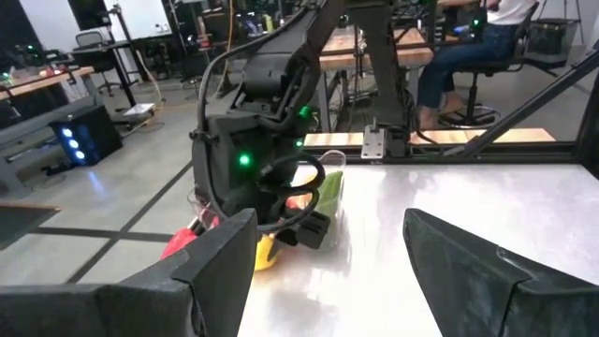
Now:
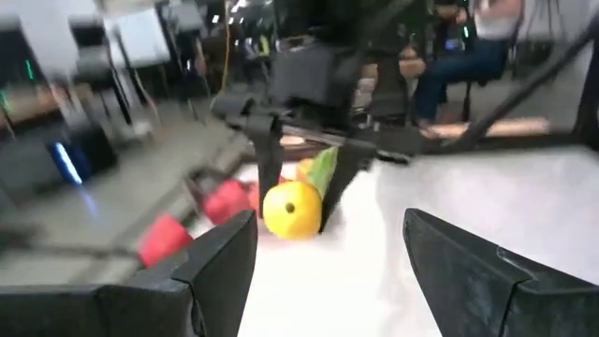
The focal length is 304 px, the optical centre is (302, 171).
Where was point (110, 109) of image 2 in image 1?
[112, 84]
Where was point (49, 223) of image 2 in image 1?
[57, 202]
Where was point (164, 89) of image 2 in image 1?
[165, 65]
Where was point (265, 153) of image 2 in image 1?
moved
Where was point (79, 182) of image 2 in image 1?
[85, 164]
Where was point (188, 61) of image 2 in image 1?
[190, 36]
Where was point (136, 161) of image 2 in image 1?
[139, 141]
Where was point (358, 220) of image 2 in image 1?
[363, 233]
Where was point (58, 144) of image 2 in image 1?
[62, 124]
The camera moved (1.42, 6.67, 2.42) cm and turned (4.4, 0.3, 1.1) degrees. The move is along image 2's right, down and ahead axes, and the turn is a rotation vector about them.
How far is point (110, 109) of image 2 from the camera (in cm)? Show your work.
Match in image 1: (112, 84)
Lens distortion: small
Corrected for the turn = (112, 84) rotated by (-4.4, -0.3, -1.1) degrees = (112, 112)
Disparity in y = 112 - 109 = 3 px, too small to triangulate
Estimated depth ≈ 431.4 cm
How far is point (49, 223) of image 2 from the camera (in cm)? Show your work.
Match in image 1: (57, 202)
Lens distortion: small
Corrected for the turn = (57, 202) rotated by (-4.4, -0.3, -1.1) degrees = (52, 231)
Disparity in y = 231 - 223 = 8 px, too small to triangulate
Estimated depth ≈ 248.5 cm
